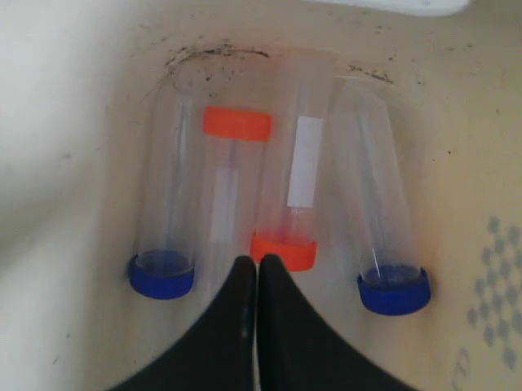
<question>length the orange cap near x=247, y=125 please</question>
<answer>3 centimeters</answer>
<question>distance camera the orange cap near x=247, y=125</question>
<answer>20 centimeters</answer>
